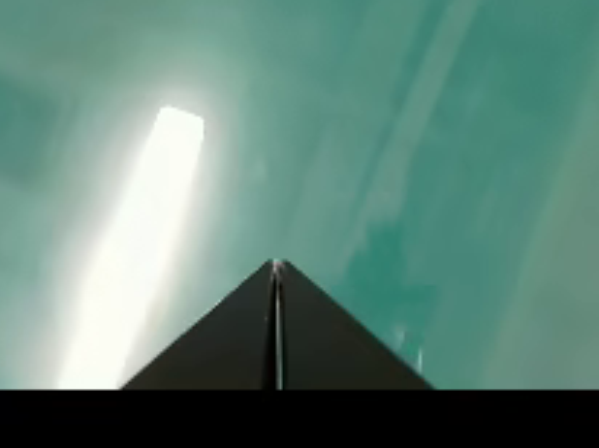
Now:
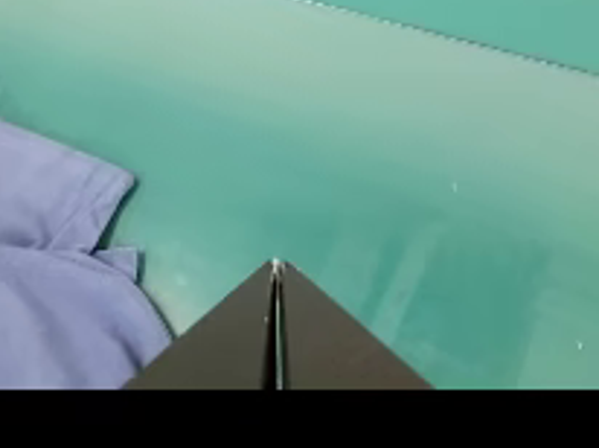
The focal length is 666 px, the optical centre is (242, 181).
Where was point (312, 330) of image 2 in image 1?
on the gripper
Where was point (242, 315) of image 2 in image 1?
on the gripper
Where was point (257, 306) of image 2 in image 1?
on the gripper
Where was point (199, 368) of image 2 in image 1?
on the gripper
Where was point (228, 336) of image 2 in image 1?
on the gripper
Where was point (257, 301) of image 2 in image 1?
on the gripper
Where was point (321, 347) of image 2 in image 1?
on the gripper
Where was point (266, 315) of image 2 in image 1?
on the gripper
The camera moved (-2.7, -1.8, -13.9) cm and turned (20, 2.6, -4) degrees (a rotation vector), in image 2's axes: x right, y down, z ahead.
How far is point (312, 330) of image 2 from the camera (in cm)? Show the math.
In image 1: it moves with the camera, so can't triangulate
Estimated depth ≈ 12.5 cm
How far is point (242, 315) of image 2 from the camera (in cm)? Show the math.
In image 1: it moves with the camera, so can't triangulate
Estimated depth ≈ 13.2 cm
